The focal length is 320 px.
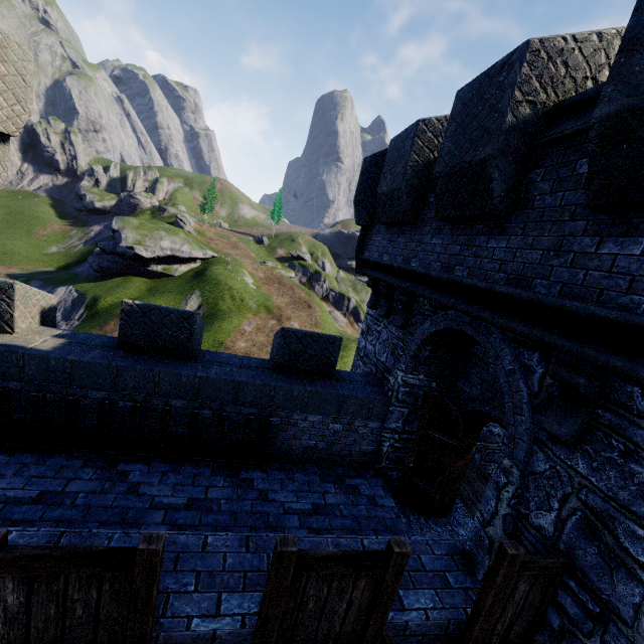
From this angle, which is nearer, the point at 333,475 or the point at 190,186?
the point at 333,475

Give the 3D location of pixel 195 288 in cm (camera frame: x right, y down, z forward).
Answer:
(-1588, -424, 4050)

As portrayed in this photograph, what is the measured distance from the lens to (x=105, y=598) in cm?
225

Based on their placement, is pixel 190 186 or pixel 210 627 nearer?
pixel 210 627

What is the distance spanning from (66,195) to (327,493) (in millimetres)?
89641

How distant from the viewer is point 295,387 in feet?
20.8

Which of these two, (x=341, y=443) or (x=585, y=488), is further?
(x=341, y=443)

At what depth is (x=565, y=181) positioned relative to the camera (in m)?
3.30

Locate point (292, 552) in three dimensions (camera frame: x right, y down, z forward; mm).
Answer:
(-220, 1709, 2383)

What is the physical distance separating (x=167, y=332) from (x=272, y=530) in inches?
156

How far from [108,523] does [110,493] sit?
59cm

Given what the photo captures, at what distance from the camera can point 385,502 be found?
624 centimetres

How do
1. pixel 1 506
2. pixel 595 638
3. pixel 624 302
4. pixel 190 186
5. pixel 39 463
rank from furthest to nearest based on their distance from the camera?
pixel 190 186 > pixel 39 463 > pixel 1 506 > pixel 595 638 > pixel 624 302

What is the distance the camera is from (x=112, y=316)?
3550 cm

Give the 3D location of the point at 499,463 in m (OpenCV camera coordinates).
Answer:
(5.49, 4.37, 9.96)

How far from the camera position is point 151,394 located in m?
5.86

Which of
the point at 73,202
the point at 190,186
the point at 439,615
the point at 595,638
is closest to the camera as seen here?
the point at 595,638

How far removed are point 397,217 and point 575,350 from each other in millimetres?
4347

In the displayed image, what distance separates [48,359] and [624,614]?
777 centimetres

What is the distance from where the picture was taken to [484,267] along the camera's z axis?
4.25m

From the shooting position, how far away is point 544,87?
3.60m

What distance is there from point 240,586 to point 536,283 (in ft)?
14.2

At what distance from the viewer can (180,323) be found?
20.5 ft
